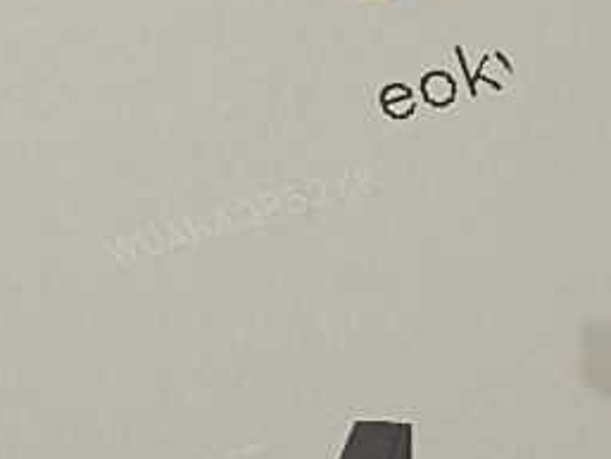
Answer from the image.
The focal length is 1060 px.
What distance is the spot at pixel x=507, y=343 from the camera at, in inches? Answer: 8.4in
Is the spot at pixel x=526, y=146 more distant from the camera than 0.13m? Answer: yes
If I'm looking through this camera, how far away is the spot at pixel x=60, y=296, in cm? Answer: 23.2cm
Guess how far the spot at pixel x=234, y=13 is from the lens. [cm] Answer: 19.9cm
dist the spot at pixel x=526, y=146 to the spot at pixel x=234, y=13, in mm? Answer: 59mm
